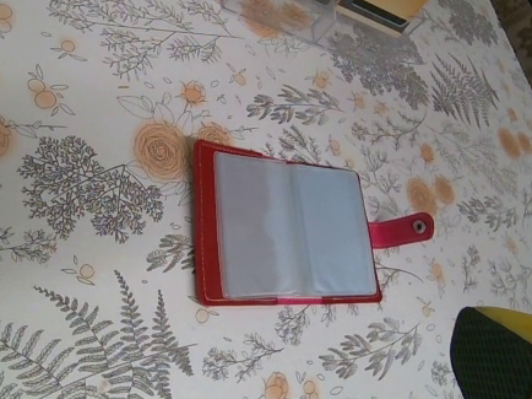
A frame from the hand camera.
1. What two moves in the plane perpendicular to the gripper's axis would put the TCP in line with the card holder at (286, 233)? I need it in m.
It's 0.049 m right and 0.116 m down in the gripper's frame.
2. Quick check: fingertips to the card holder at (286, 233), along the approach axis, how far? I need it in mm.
199 mm or so.
